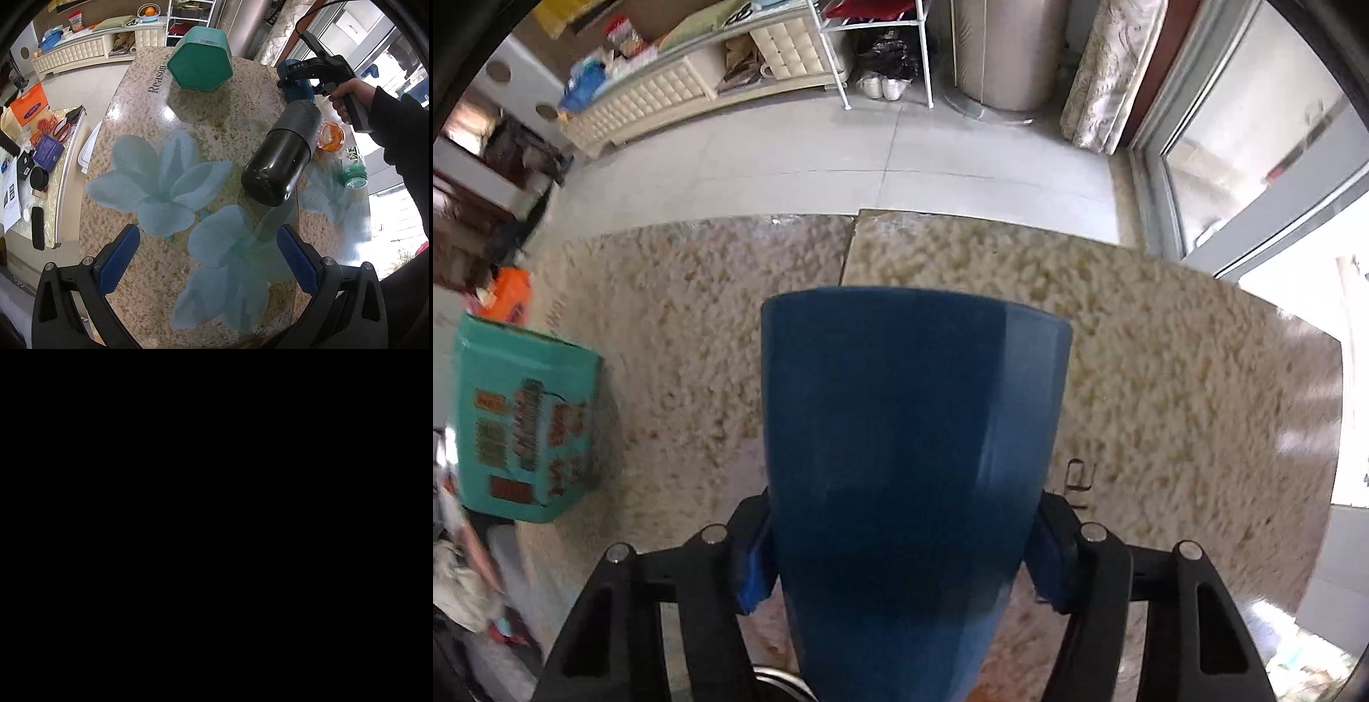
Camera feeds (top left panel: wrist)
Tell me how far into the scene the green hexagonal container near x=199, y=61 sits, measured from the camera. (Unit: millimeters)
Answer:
207 mm
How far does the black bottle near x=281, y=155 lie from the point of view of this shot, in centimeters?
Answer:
18 cm
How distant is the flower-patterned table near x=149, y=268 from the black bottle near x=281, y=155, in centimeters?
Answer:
21 cm
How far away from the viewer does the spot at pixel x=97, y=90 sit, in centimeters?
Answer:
101 cm
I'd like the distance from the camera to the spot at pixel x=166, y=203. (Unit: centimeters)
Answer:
20 cm
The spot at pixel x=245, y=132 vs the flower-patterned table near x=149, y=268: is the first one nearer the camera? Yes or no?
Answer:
No
